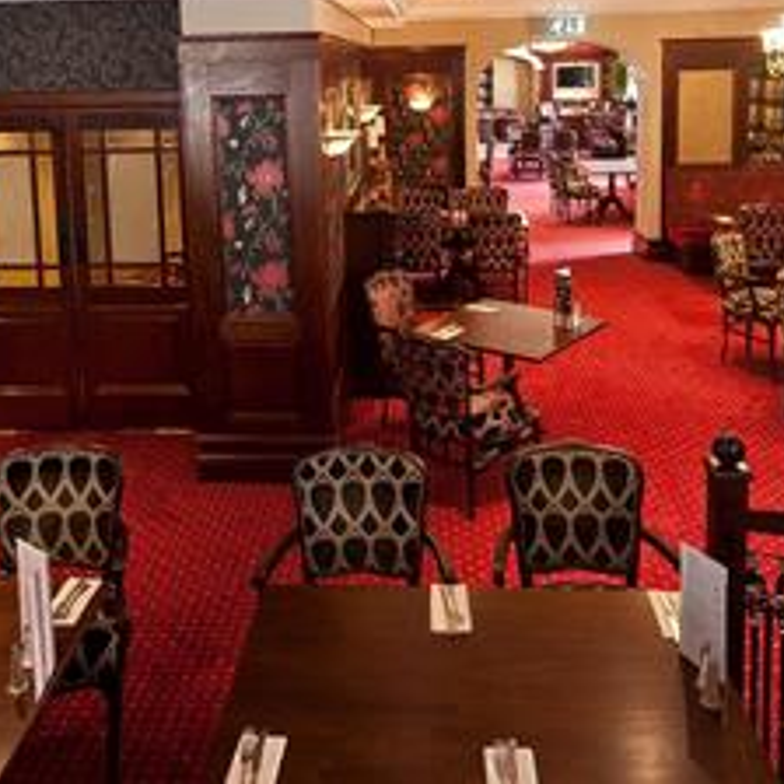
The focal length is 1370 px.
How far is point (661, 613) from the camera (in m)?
3.786
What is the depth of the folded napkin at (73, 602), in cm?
403.5
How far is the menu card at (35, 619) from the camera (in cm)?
348.6
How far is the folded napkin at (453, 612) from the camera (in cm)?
381.2
